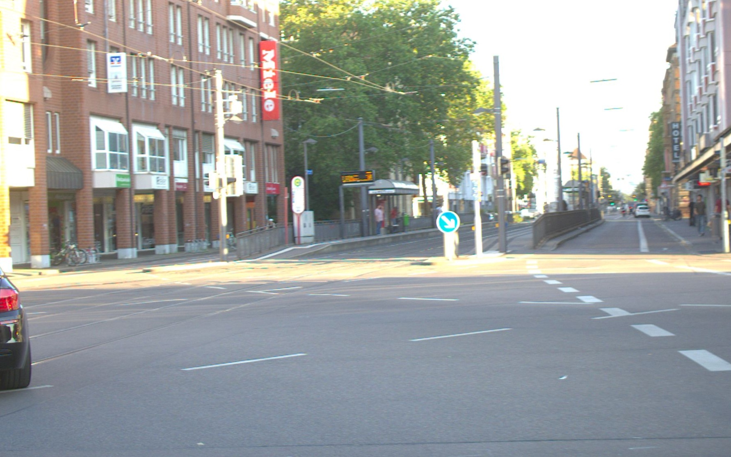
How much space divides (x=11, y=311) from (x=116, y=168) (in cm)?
5160

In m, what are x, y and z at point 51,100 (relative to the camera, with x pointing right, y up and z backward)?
(-12.63, 5.10, -56.50)

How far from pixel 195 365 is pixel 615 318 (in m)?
5.94

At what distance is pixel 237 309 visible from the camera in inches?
948

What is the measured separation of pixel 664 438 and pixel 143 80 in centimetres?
5970

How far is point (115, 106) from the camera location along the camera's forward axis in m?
63.2

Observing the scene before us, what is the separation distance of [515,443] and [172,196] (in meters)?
62.9

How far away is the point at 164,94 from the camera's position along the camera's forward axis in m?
70.7

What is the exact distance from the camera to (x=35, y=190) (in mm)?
57704

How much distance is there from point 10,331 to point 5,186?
42121 millimetres

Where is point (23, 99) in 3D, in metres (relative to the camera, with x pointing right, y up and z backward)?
(-13.12, 4.90, -53.92)

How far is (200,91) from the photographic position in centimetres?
7574

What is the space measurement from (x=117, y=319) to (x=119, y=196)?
165ft

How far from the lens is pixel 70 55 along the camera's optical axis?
60951 mm

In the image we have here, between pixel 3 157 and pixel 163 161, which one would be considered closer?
pixel 3 157

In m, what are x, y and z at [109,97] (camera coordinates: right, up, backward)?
(-11.39, 5.81, -62.59)

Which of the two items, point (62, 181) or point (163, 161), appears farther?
point (163, 161)

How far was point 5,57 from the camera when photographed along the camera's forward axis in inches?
2102

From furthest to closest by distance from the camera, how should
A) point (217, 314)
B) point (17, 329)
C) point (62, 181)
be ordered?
point (62, 181) > point (217, 314) > point (17, 329)

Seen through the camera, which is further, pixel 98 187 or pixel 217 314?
pixel 98 187

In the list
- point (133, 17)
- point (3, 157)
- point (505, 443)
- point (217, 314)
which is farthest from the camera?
point (133, 17)

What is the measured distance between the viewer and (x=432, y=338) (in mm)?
16625

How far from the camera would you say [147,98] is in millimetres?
67789
